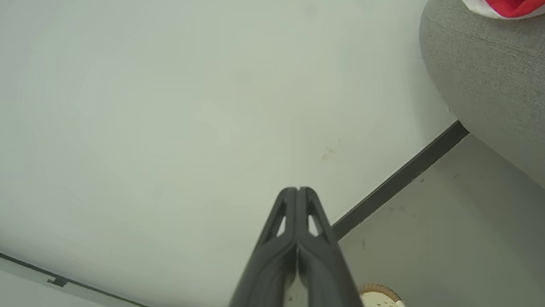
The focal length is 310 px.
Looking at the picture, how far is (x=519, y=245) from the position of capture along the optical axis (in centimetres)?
44.0

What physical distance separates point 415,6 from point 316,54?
18.4 cm

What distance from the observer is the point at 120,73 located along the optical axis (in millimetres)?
564

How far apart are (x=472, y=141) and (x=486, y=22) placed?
396 mm

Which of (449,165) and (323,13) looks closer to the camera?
(323,13)

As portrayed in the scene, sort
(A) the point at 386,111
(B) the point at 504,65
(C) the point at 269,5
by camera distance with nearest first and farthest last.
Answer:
(B) the point at 504,65, (C) the point at 269,5, (A) the point at 386,111

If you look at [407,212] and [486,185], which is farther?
[407,212]

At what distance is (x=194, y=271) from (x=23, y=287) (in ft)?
1.24

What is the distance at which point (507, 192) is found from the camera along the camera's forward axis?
0.50m

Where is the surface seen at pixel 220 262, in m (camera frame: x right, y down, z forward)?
(-0.139, 0.294, 0.815)

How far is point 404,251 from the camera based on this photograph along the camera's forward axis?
0.61 metres

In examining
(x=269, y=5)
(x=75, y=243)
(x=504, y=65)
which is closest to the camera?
(x=504, y=65)

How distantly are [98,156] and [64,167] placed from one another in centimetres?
7.5

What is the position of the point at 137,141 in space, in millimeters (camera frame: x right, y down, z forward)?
(-259, -22, 631)

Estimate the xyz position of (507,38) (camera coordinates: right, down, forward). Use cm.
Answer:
(22.6, -11.3, 27.4)

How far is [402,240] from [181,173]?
0.51m

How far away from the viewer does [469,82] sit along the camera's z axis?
35.1cm

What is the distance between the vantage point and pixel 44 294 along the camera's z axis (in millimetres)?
727

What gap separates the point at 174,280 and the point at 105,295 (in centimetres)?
17.4

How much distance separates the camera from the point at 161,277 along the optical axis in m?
0.83

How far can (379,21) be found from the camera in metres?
0.53

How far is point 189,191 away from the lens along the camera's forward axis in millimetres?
695
